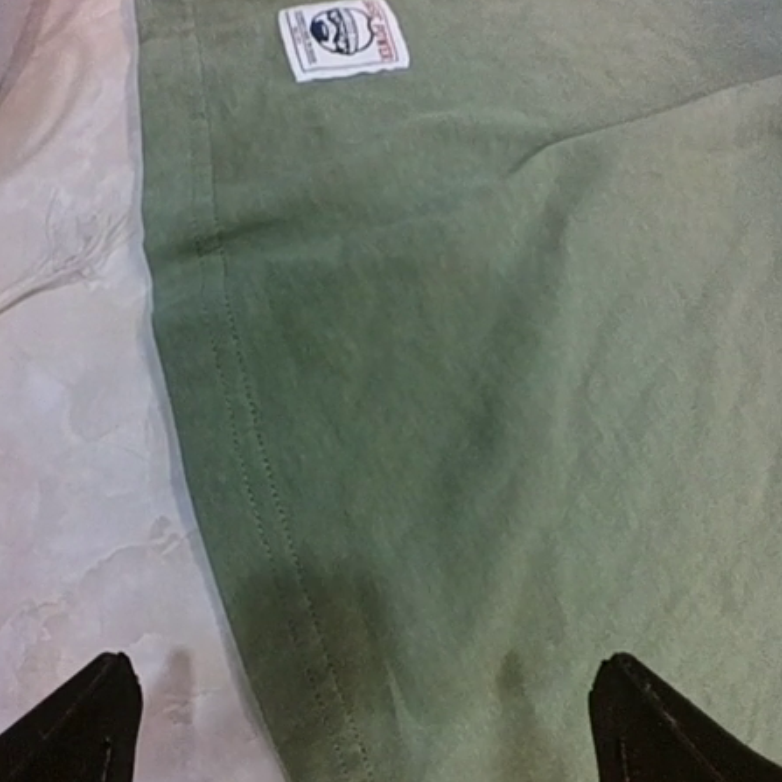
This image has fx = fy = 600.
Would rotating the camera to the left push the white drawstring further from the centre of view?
no

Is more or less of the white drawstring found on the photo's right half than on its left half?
less

